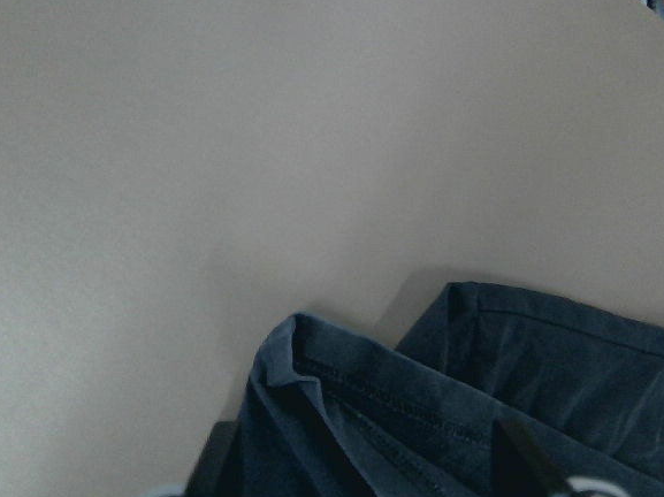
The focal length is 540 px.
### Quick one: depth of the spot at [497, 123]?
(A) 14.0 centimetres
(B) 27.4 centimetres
B

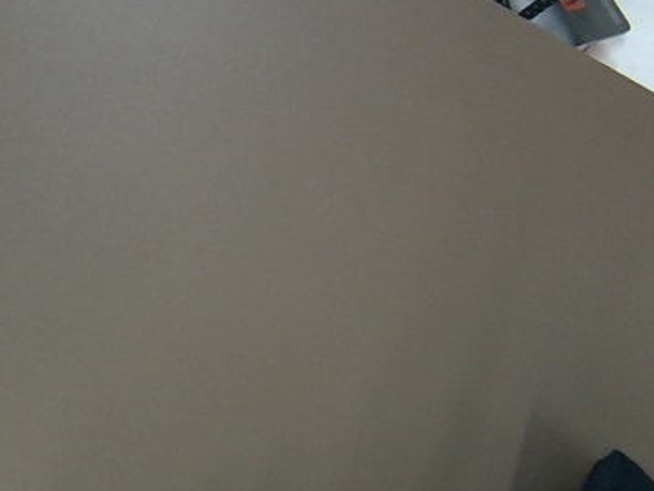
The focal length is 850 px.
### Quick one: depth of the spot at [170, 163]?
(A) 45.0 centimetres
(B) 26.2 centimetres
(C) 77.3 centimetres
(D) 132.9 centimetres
B

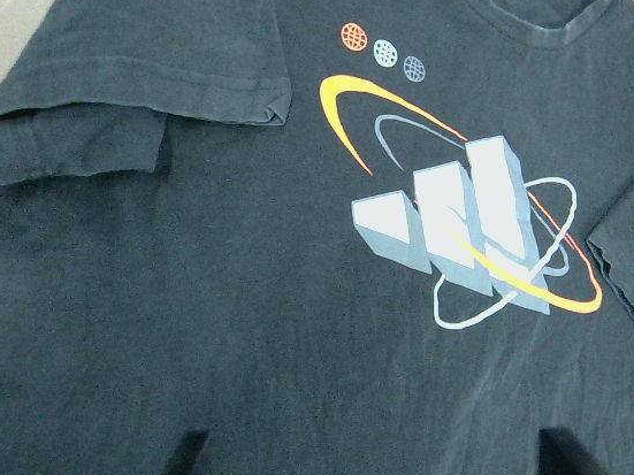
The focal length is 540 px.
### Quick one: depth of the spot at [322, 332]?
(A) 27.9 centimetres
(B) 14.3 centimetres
A

